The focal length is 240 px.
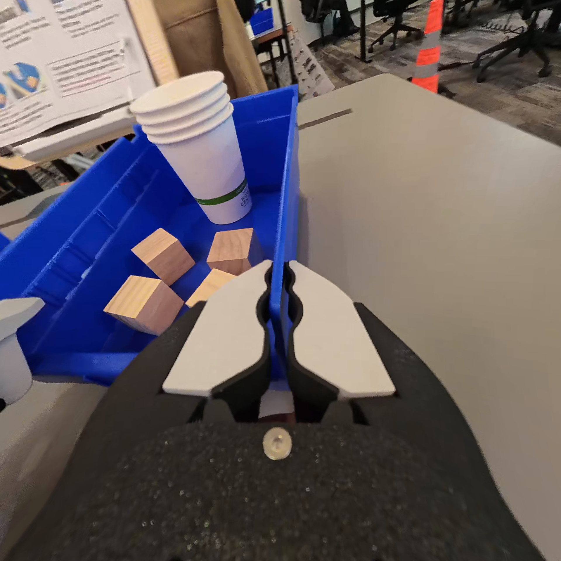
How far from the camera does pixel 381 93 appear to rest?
485 mm

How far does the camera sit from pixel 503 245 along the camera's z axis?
199 mm

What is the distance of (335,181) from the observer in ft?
1.08

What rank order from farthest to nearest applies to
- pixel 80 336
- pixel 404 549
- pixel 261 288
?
pixel 80 336 > pixel 261 288 > pixel 404 549

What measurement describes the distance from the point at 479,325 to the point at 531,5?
2.90 m

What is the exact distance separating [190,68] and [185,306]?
1.69 m

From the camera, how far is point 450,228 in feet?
0.74

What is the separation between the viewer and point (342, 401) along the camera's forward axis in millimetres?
62

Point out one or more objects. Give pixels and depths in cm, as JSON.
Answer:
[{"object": "blue plastic bin", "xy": [76, 230], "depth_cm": 22.0}, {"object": "orange cone", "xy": [428, 48], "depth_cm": 121.9}, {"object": "grey table", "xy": [425, 242], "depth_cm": 22.2}]

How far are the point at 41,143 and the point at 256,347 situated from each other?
0.50m

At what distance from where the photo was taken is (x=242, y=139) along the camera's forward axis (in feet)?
0.98

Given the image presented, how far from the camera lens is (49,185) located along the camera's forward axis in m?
2.77

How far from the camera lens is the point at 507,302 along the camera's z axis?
170 millimetres

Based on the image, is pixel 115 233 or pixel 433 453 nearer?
pixel 433 453

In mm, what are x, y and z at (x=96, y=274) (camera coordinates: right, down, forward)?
(-180, -6, 230)

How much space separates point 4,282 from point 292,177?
0.23 m

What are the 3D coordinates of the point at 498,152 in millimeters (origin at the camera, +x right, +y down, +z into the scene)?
(255, -151, 276)
